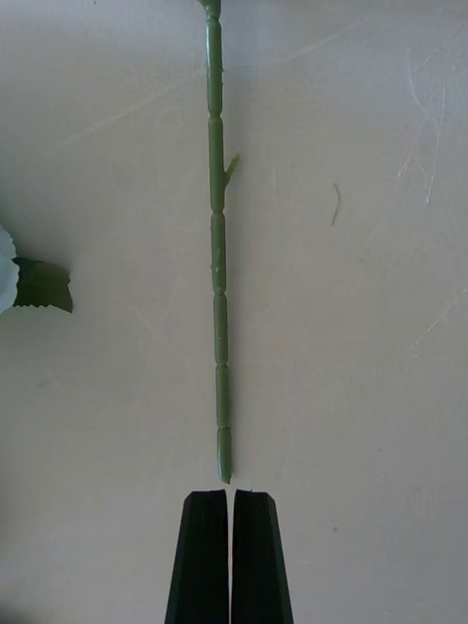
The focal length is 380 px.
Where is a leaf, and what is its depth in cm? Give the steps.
Pixel: (34, 283)
Endpoints: (40, 305), (46, 262)
Size in pixels = √((46 - 40)² + (305 - 262)²) = 43 px
True size ≈ 2.1 cm
Distance = focal length × true size / size in pixels = 380 × 2.1 / 43 = 18.6 cm
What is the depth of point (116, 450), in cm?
20.1
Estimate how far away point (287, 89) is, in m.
0.139
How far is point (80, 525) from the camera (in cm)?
22.1
